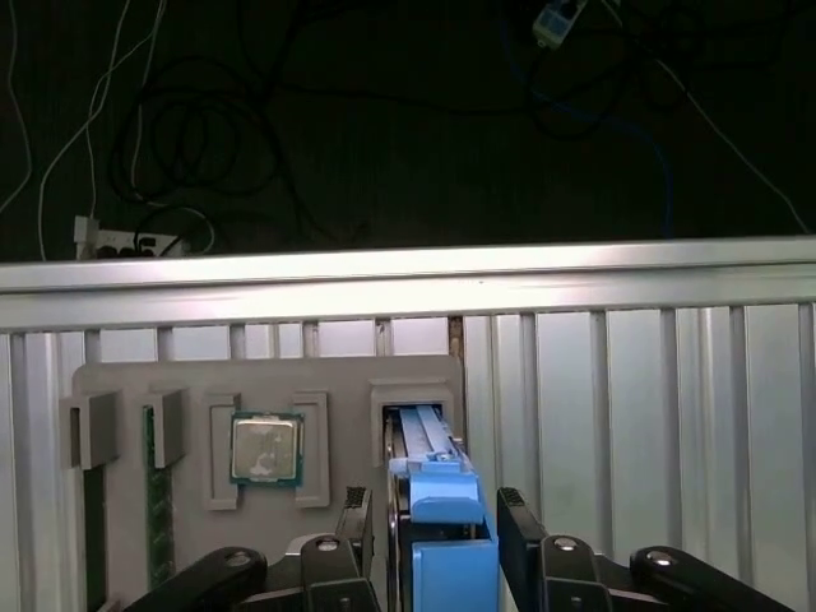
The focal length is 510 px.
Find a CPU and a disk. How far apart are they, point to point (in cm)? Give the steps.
CPU: at (267, 449), depth ≈ 25.4 cm
Disk: at (426, 440), depth ≈ 17.6 cm
Gap across the image ≈ 8.1 cm
Depth gap = 25.4 − 17.6 = 7.8 cm
Distance = √(gap across the image² + depth gap²) = √(8.1² + 7.8²) = 11.2 cm
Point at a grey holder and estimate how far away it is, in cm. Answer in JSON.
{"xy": [344, 383], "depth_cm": 26.7}
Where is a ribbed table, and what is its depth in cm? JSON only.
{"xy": [613, 383], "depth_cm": 28.0}
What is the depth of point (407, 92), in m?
1.10
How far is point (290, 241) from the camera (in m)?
1.10
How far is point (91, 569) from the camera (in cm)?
25.3
